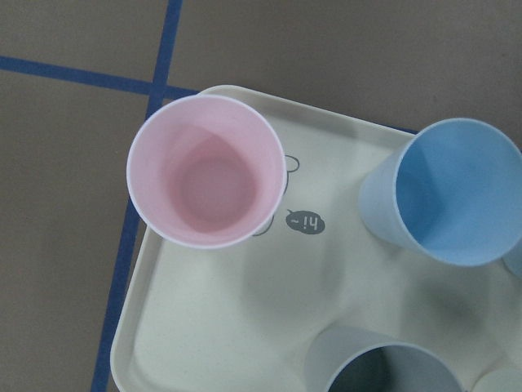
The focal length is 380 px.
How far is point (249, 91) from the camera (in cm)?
26.4
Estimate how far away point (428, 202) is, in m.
0.272
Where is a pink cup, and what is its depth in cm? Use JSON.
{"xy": [207, 175], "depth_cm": 26.5}
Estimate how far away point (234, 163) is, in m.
0.266
